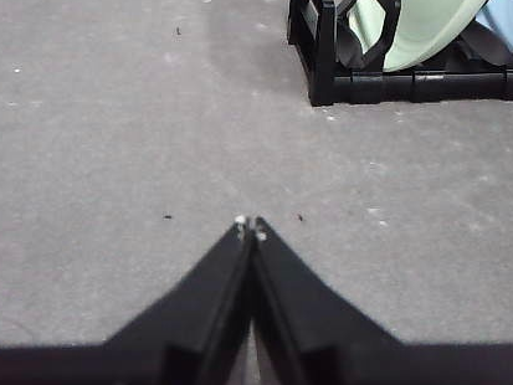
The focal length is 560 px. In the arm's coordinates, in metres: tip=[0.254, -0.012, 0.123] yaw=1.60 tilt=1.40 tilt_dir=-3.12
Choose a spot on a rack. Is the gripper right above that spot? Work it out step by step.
Rack: at (477, 66)
Where the gripper would land: below the picture
Offset right in the picture ≈ 0.183 m
Offset up in the picture ≈ 0.306 m
Picture right, in the arm's axes = (cos(yaw), sin(yaw)) = (cos(1.60), sin(1.60)) = (-0.029, 1.000)
Picture up, in the arm's axes = (-sin(yaw), cos(yaw)) = (-1.000, -0.029)
Move = offset right × picture right + offset up × picture up = 0.183 × (-0.029, 1.000) + 0.306 × (-1.000, -0.029) = (-0.311, 0.174) m
Goal = tip + move = (0.254, -0.012) + (-0.311, 0.174) = (-0.057, 0.162) m
Distance to move = √((-0.311)² + 0.174²) = 0.356 m
Lined up (within 0.02 m)? 0.356 ≥ 0.02, so no
